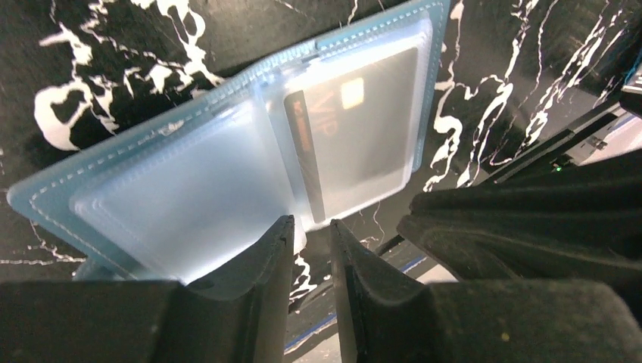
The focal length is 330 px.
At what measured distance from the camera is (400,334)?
43mm

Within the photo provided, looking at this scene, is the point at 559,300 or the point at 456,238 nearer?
the point at 559,300

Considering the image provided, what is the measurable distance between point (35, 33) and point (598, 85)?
372 mm

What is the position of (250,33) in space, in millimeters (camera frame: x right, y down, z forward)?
(-20, -47, 101)

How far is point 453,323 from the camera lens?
31 mm

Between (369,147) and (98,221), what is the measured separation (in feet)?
0.35

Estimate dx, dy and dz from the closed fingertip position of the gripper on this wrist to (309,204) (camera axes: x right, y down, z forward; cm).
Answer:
(0.0, -0.8, 1.0)

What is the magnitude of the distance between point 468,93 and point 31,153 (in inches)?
7.73

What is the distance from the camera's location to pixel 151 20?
3.36 inches

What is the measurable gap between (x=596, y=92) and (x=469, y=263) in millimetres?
266

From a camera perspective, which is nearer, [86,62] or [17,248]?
[86,62]

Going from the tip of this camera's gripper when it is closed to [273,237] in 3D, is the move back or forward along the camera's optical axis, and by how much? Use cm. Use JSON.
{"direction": "back", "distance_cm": 3.5}

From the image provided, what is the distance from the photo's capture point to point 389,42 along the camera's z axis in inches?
4.61

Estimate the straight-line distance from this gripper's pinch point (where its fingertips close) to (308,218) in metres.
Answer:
0.02

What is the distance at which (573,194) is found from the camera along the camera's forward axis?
0.11m

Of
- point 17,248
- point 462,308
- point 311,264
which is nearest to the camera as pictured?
point 462,308

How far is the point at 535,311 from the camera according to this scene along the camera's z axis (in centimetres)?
3.2

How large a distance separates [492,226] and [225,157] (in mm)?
99

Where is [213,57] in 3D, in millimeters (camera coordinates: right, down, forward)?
(-31, -39, 100)

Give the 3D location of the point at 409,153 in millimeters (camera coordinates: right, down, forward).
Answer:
(49, -16, 169)

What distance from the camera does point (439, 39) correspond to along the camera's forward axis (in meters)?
0.14

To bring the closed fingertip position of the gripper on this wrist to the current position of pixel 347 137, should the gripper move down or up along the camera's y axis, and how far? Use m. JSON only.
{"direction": "up", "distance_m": 0.038}

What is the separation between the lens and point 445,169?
0.23 m

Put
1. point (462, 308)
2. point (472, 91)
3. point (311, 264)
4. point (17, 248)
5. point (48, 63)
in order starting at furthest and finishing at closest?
point (311, 264) → point (472, 91) → point (17, 248) → point (48, 63) → point (462, 308)

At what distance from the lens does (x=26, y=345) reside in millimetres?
30

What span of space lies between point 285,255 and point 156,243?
0.152 ft

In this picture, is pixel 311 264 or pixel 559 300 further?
pixel 311 264
